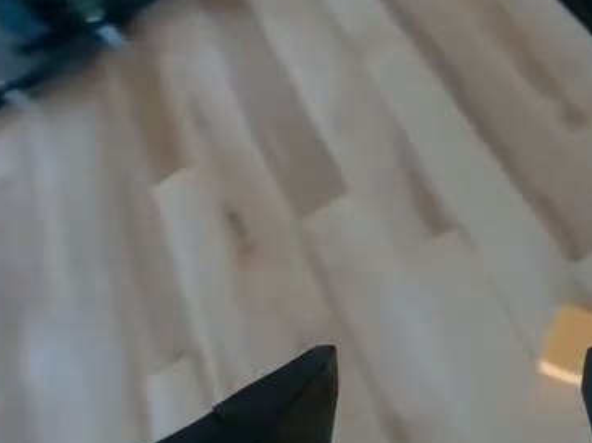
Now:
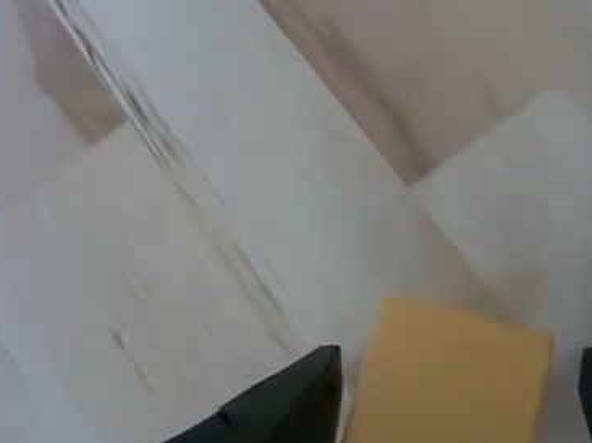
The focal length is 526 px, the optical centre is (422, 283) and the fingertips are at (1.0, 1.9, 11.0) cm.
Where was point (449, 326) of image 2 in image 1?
[583, 316]
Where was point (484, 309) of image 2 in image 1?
out of view
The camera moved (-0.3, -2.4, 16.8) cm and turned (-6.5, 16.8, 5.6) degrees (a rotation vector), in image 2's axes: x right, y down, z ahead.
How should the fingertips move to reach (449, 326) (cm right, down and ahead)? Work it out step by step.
Match in image 1: (583, 316)
Lens distortion: small
Without the rotation = (583, 316) rotated by (6.5, -16.8, -5.6) degrees = (424, 248)
Parallax in y = 248 - 326 = -78 px
Pixels from centre = 248 - 283 = -35 px
Depth = (focal length · move down - pixels from centre · move ahead) / parallax = (526 · (-2.4) - (-35) · 16.8) / (-78) = (-1262.4 - (-588)) / (-78) = -674.4 / (-78) = 8.6 cm
Right of the camera = (x - centre x) · depth / focal length = (449 - 422) · 8.6 / 526 = 0.4 cm
Down from the camera = (y - centre y) · depth / focal length = (326 - 283) · 8.6 / 526 = 0.7 cm
Offset = (right, down, depth) - fingertips = (0.4, 0.7, 8.6) - (1.0, 1.9, 11.0) = (-0.6, -1.2, -2.4) cm
Between the fingers? no
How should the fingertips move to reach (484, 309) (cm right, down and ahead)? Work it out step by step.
Match in image 1: out of view, so can't triangulate
Estimated depth ≈ 11.5 cm
Right of the camera = (x - centre x) · depth / focal length = (484 - 422) · 11.5 / 526 = 1.4 cm
Down from the camera = (y - centre y) · depth / focal length = (309 - 283) · 11.5 / 526 = 0.6 cm
Offset = (right, down, depth) - fingertips = (1.4, 0.6, 11.5) - (1.0, 1.9, 11.0) = (0.4, -1.3, 0.5) cm
Between the fingers? maybe
